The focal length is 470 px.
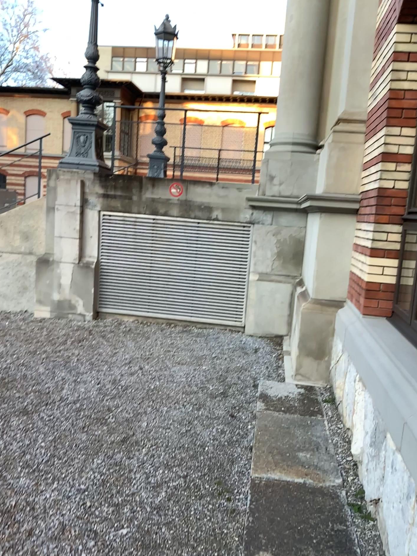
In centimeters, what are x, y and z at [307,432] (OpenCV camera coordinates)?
(77, 121, 368)

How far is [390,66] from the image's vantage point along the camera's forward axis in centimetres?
371

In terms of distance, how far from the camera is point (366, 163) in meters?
3.90

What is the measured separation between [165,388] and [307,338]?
5.00 feet

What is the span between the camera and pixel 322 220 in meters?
4.90

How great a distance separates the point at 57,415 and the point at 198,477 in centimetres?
138

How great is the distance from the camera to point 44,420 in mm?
3687

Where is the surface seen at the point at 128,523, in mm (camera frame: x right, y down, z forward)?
(-431, 1319, 2546)

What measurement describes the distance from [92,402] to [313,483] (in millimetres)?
2003

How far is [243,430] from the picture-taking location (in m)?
3.73

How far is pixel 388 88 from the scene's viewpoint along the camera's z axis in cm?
373

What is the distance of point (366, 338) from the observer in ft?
11.2

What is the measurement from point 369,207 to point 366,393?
5.43 ft

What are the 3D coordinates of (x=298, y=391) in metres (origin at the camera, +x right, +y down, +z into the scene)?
(0.87, 1.10, 4.58)

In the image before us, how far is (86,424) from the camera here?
12.0 ft

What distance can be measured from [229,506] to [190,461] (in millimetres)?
518

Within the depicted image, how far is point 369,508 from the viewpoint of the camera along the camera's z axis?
2.74 m

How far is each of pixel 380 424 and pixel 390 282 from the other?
146 cm
